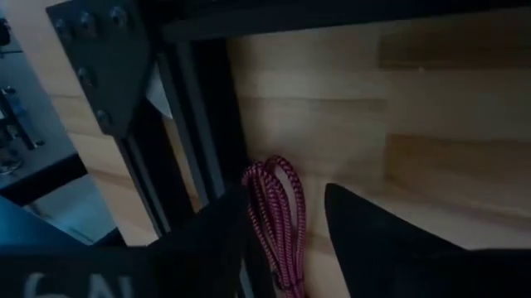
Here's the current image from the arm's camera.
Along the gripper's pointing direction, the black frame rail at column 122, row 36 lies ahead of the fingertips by 0.013 metres.
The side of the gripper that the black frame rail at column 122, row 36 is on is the left.
